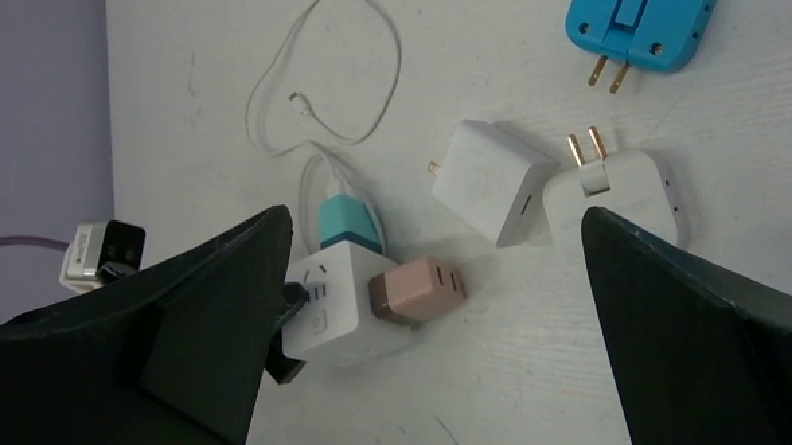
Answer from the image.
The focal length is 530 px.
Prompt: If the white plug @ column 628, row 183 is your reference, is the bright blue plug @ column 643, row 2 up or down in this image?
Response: Up.

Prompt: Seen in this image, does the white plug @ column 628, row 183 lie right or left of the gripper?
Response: Right.

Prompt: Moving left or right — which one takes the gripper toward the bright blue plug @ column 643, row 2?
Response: Right.

